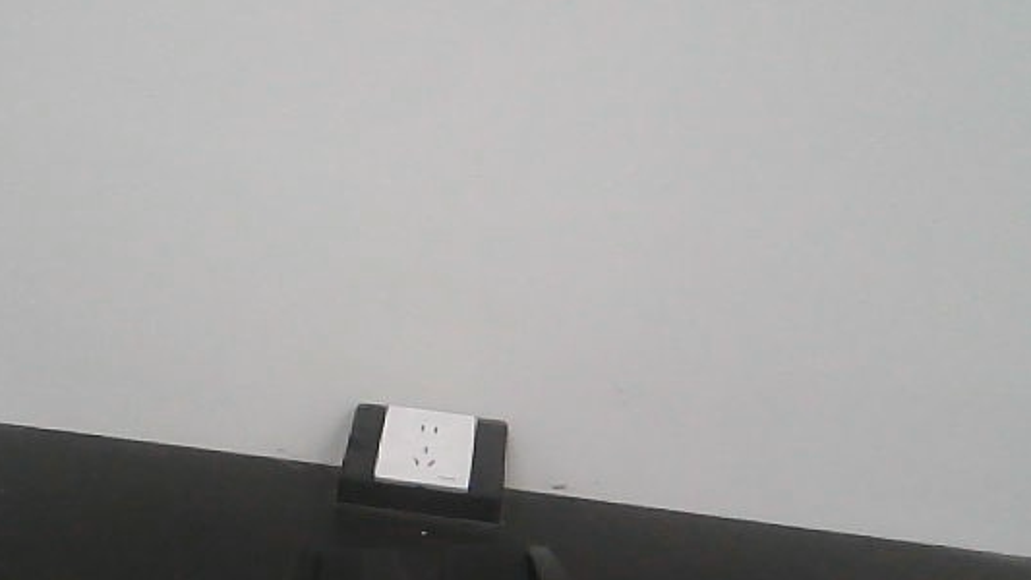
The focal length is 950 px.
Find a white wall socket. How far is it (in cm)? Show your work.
Location: (424, 443)
Endpoints: (380, 441), (472, 454)
Size in pixels = √((472 − 380)² + (454 − 441)²) = 93 px
Physical size ≈ 8.5 cm
Distance from the camera = focal length × physical size / size in pixels = 950 × 8.5 / 93 = 86.8 cm
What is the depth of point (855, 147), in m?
0.822
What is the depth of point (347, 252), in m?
0.880
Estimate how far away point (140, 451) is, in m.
0.919
